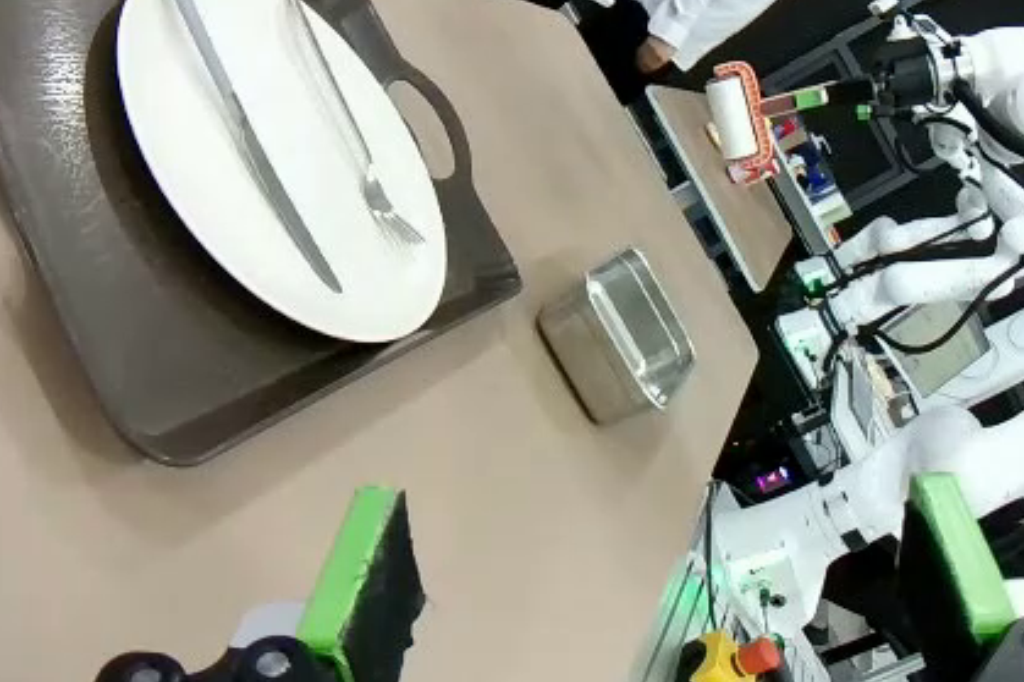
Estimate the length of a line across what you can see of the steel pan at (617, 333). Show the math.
Actual size ≈ 11.8 cm
Edge pixels: (582, 272), (653, 408)
Size in pixels = √((653 - 582)² + (408 - 272)²) = 153 px
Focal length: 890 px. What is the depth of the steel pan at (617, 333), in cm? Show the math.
Depth = focal length · actual size / size in pixels = 890 · 11.8 / 153 = 68.6 cm
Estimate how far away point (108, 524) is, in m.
0.28
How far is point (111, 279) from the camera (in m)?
0.33
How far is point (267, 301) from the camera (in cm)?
38.8
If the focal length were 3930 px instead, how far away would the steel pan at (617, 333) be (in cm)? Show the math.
Depth = focal length · actual size / size in pixels = 3930 · 11.8 / 153 = 303.1 cm
